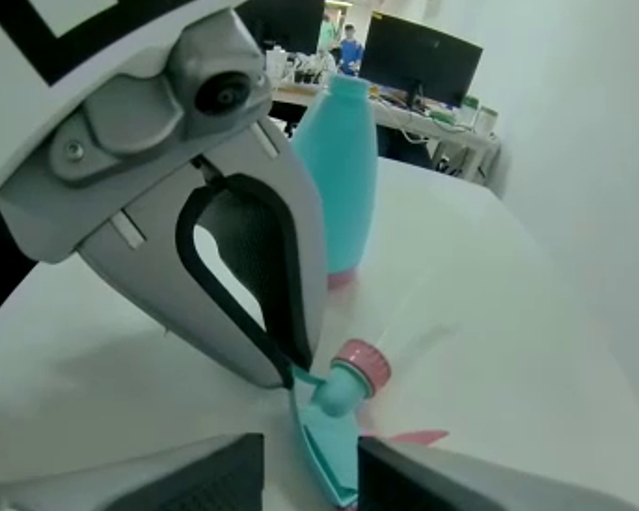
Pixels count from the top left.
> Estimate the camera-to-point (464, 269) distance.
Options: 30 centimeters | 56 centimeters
30 centimeters
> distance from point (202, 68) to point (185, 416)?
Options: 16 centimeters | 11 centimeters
16 centimeters
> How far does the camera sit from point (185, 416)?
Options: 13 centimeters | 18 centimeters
13 centimeters
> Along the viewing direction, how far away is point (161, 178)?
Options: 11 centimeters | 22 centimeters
11 centimeters
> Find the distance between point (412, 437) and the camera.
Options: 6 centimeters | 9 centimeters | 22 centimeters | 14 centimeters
14 centimeters
